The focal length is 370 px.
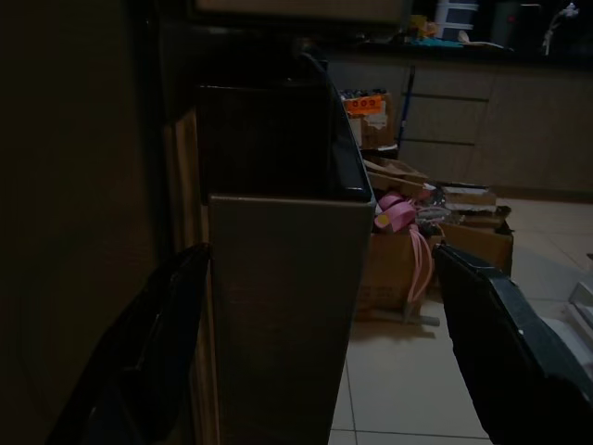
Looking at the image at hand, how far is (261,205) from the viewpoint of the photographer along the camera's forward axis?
0.335ft

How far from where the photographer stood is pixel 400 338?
100.1 centimetres

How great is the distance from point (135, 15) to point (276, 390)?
0.121 meters

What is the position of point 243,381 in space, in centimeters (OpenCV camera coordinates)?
(-1.7, 5.3, 12.5)

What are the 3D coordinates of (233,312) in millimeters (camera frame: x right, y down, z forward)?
(-18, 27, 110)

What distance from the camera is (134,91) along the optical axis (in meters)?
0.102

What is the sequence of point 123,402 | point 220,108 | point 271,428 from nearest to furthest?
point 123,402 → point 220,108 → point 271,428

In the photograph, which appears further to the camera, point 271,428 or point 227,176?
point 271,428

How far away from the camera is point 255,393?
12.9cm

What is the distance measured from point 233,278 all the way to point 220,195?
1.01 inches

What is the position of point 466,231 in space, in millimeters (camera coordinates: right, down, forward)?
(456, 23, 983)

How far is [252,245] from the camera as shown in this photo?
10.6 centimetres

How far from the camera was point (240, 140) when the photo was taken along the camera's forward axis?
10.0 centimetres

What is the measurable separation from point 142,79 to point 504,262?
109.9cm

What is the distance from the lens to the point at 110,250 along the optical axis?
12.2 cm

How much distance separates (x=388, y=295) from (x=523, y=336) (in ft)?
2.997

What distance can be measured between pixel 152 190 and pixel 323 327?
0.230 ft

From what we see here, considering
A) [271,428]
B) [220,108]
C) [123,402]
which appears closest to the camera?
[123,402]

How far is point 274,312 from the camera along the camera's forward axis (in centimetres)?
11.4

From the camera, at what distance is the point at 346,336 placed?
128 mm

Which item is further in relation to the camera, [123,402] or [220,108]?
[220,108]

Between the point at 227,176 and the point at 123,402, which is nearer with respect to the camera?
the point at 123,402
